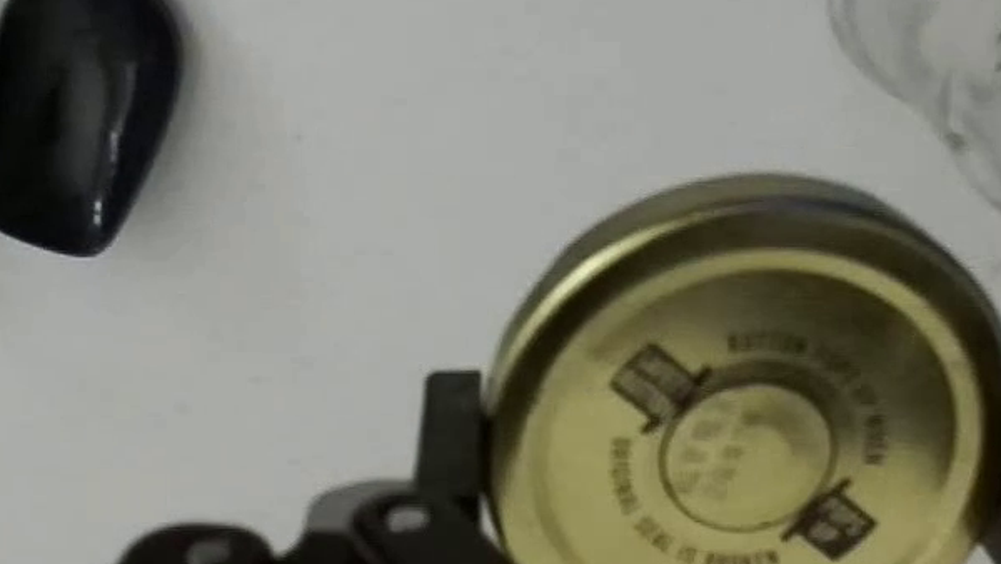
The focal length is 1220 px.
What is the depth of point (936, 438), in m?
0.147
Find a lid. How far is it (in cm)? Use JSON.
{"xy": [748, 397], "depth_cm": 14.3}
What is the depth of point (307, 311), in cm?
40.4
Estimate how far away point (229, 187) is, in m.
0.387
